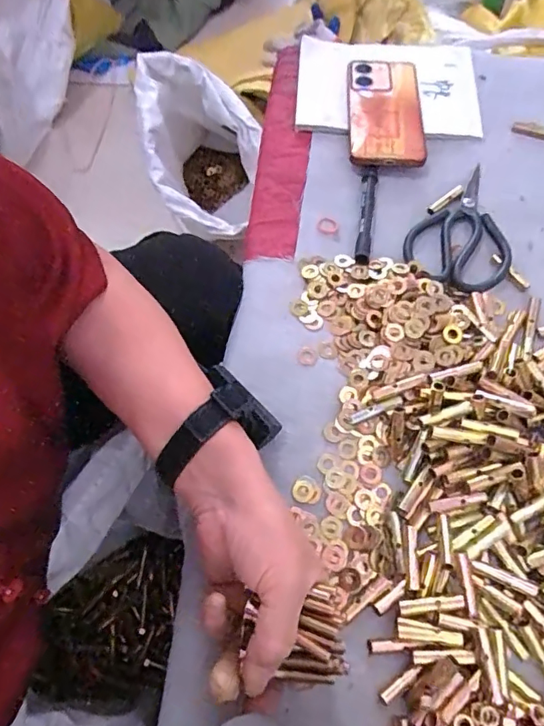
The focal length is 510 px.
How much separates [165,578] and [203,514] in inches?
11.56

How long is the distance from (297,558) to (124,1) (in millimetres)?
1232

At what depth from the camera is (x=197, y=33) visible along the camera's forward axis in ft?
3.554

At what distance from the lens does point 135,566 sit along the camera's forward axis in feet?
1.897

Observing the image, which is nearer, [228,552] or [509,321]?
[228,552]

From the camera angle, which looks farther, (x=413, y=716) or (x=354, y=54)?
(x=354, y=54)

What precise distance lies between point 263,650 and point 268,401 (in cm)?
18.3

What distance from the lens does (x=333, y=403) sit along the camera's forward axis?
0.417 m

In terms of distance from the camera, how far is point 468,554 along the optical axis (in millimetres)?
359

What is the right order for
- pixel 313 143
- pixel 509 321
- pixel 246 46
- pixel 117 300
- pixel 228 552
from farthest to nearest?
pixel 246 46 → pixel 313 143 → pixel 509 321 → pixel 117 300 → pixel 228 552

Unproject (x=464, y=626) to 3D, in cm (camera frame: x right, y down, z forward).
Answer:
(13.1, 17.9, 34.4)

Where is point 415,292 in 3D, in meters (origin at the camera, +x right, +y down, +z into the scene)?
(0.125, -0.061, 0.439)

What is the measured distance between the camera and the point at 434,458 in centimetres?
39.2

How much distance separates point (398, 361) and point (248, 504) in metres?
0.180

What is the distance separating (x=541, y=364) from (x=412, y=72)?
0.336 meters

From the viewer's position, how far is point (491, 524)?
36.6 centimetres

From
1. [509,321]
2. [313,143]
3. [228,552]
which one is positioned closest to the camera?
[228,552]

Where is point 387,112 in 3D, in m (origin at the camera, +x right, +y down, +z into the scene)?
(0.117, -0.254, 0.513)

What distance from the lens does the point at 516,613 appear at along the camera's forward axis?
0.345 metres

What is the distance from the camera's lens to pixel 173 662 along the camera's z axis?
35.0 centimetres

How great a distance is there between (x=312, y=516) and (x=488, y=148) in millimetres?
412

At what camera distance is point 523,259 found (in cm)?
50.0

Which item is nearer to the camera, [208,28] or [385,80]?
[385,80]
